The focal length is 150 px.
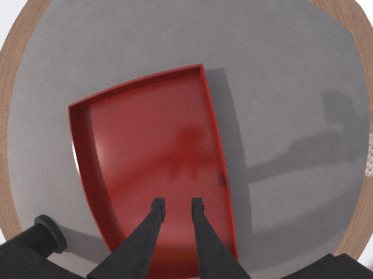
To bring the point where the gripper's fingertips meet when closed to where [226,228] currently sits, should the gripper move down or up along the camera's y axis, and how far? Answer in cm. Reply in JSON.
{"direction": "down", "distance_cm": 6.1}

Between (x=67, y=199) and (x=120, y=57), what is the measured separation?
0.763 feet

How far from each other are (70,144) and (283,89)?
30.9 cm

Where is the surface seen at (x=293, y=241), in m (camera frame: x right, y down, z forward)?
(0.186, 0.177, 0.172)

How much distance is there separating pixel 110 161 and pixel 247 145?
0.552 ft

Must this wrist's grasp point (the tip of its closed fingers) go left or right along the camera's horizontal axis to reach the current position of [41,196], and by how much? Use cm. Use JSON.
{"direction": "left", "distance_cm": 27.4}

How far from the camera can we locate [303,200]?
169mm

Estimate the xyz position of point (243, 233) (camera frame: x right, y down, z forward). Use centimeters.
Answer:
(8.0, 13.2, 17.3)

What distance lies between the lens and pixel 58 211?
0.179 m

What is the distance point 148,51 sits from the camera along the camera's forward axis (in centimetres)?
16.9

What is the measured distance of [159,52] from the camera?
169 mm

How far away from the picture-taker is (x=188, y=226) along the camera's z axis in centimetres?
17.1

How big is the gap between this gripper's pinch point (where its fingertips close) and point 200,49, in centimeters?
17.9

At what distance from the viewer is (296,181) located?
0.555 feet

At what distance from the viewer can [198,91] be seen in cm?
16.6

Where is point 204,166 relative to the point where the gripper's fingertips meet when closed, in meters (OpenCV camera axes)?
(0.028, -0.025, 0.050)

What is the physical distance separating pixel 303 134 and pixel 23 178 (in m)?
0.523

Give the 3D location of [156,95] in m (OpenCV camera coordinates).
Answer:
(-0.035, -0.051, 0.167)

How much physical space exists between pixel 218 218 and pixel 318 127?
198 mm

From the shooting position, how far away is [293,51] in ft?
0.537

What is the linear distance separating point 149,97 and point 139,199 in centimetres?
12.4

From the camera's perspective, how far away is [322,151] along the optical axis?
6.56 inches
